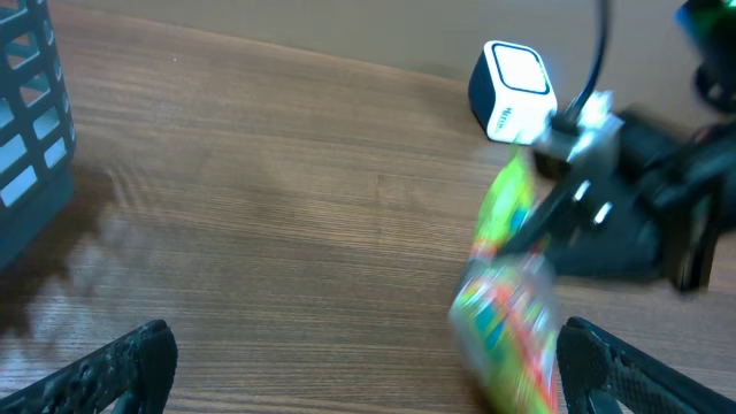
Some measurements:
How much does the wrist need to advance for the fingertips to be even with the grey plastic basket at (x=37, y=130)? Tell me briefly. I'd say 14.3cm.
sideways offset the grey plastic basket at (x=37, y=130) vs gripper
Tell me briefly. Roughly 19.4cm left.
How far do you have to raise or lower the gripper, in its own frame, to point straight at the grey plastic basket at (x=37, y=130)? Tell me briefly. 1.8cm up.
